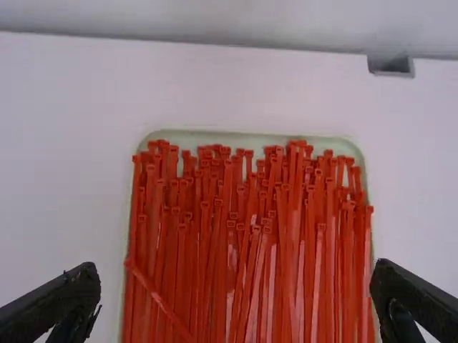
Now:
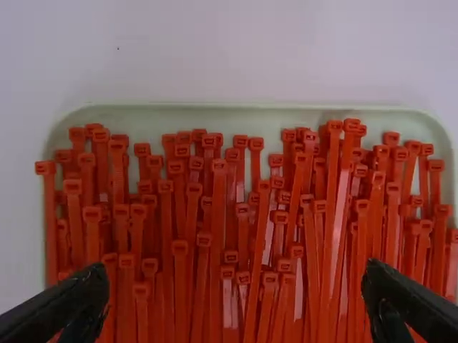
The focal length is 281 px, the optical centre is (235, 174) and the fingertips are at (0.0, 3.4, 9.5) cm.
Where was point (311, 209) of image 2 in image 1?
[280, 189]
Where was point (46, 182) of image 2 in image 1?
[136, 166]
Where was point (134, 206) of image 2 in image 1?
[181, 181]
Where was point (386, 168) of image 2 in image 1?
[324, 168]
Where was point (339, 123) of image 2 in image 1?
[296, 142]
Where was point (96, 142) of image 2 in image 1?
[163, 148]
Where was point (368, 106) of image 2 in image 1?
[315, 134]
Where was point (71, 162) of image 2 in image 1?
[149, 157]
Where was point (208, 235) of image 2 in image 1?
[221, 200]
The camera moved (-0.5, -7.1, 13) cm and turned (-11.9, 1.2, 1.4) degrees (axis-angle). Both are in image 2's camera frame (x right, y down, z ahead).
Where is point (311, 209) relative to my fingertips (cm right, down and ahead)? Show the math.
Match in image 1: (280, 189)
Lens distortion: small
Corrected for the turn = (280, 189) rotated by (11.9, -1.2, -1.4) degrees = (274, 129)
Parallax in y = 129 - 209 = -80 px
Pixels from centre = 129 - 174 = -45 px
Depth = (focal length * move down - pixels from centre * move ahead) / parallax = (281 * (-7.1) - (-45) * 13) / (-80) = (-1995.1 - (-585)) / (-80) = -1410.1 / (-80) = 17.6 cm
Right of the camera = (x - centre x) * depth / focal length = (311 - 235) * 17.6 / 281 = 4.8 cm
Down from the camera = (y - centre y) * depth / focal length = (209 - 174) * 17.6 / 281 = 2.2 cm
Offset = (right, down, depth) - fingertips = (4.8, 2.2, 17.6) - (0.0, 3.4, 9.5) = (4.8, -1.2, 8.1) cm
Would the fingertips close on that exact spot? no
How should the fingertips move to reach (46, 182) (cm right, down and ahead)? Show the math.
Match in image 1: (136, 166)
Lens distortion: small
Corrected for the turn = (136, 166) rotated by (11.9, -1.2, -1.4) degrees = (126, 109)
Parallax in x = 126 - 46 = 80 px
Pixels from centre = 126 - 235 = -109 px
Depth = (focal length * move right - pixels from centre * move ahead) / parallax = (281 * (-0.5) - (-109) * 13) / 80 = (-140.5 - (-1417)) / 80 = 1276.5 / 80 = 16.0 cm
Right of the camera = (x - centre x) * depth / focal length = (46 - 235) * 16.0 / 281 = -10.8 cm
Down from the camera = (y - centre y) * depth / focal length = (182 - 174) * 16.0 / 281 = 0.5 cm
Offset = (right, down, depth) - fingertips = (-10.8, 0.5, 16.0) - (0.0, 3.4, 9.5) = (-10.8, -2.9, 6.5) cm
Would the fingertips close on that exact spot? no
